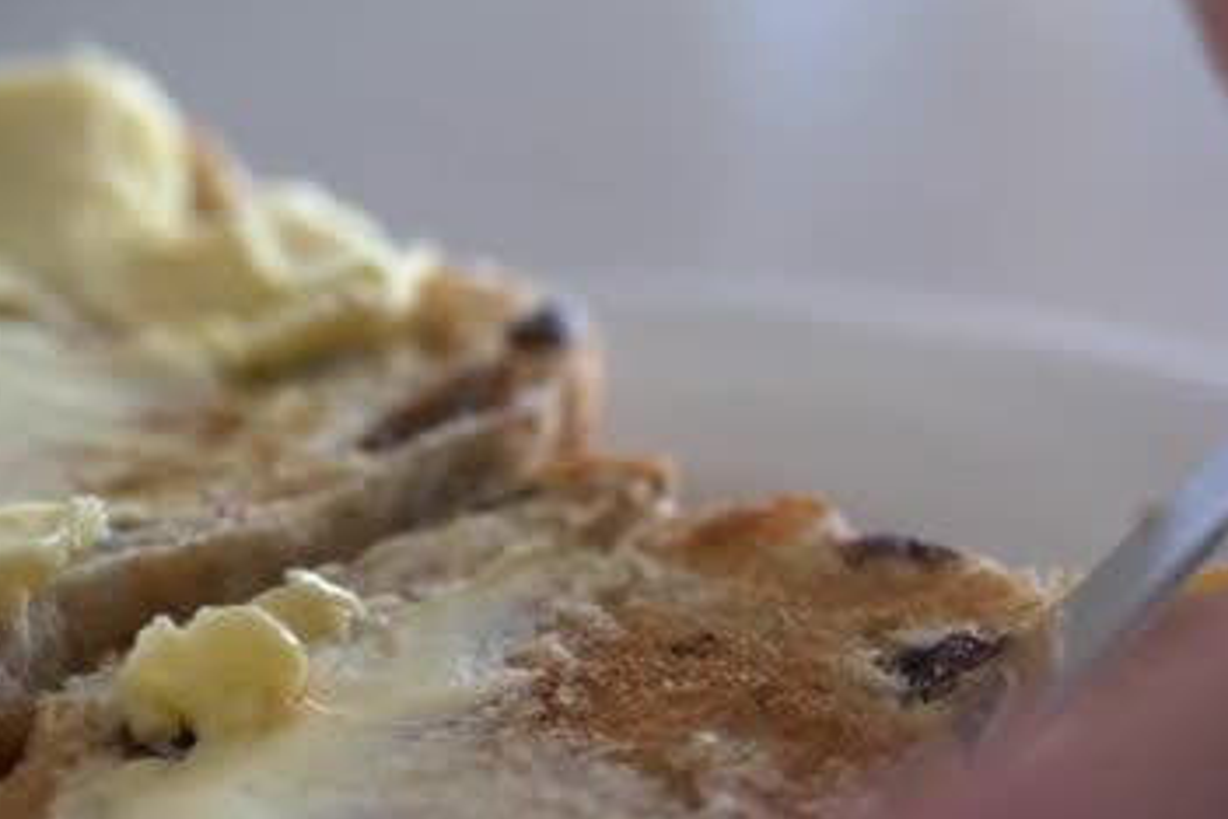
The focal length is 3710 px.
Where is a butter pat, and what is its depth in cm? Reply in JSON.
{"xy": [211, 677], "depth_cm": 27.0}
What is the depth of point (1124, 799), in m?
0.202
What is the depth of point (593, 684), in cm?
28.3
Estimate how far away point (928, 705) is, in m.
0.280
